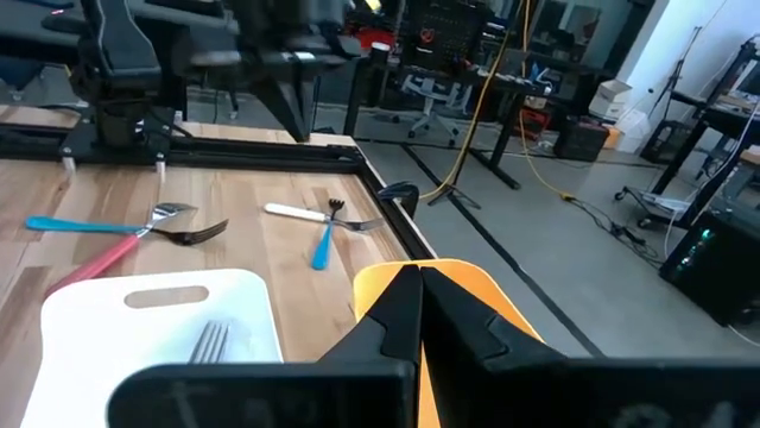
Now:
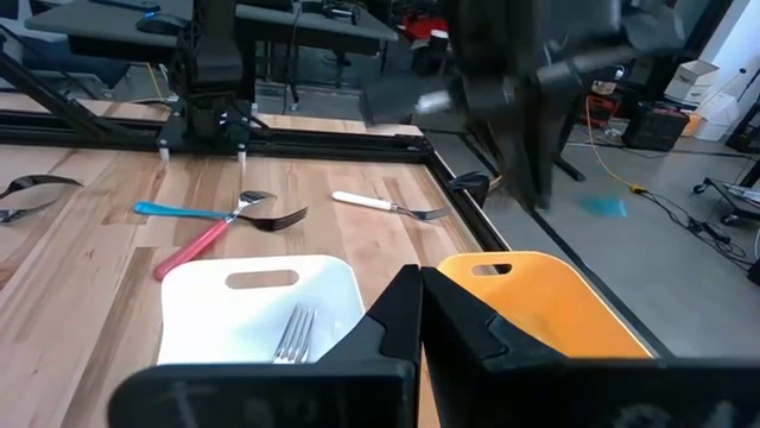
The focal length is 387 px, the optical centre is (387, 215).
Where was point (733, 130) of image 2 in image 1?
[645, 143]
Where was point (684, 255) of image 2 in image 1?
[608, 256]
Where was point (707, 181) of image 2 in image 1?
[625, 189]
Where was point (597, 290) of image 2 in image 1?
[532, 293]
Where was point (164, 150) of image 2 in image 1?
[68, 159]
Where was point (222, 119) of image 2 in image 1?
[138, 127]
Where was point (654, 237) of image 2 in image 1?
[582, 241]
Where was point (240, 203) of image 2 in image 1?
[154, 216]
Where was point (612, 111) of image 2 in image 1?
[544, 124]
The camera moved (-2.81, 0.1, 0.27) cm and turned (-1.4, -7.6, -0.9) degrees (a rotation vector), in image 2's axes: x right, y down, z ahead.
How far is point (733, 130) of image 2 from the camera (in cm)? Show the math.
Match in image 1: (645, 143)
Lens distortion: small
Corrected for the turn = (645, 143) rotated by (1.4, 7.6, 0.9) degrees = (730, 130)
Parallax in x = 730 − 733 = -3 px, too small to triangulate
Estimated depth ≈ 449.0 cm
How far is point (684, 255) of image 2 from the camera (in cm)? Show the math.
Match in image 1: (608, 256)
Lens distortion: small
Corrected for the turn = (608, 256) rotated by (1.4, 7.6, 0.9) degrees = (681, 254)
Parallax in x = 681 − 684 = -3 px, too small to triangulate
Estimated depth ≈ 235.9 cm
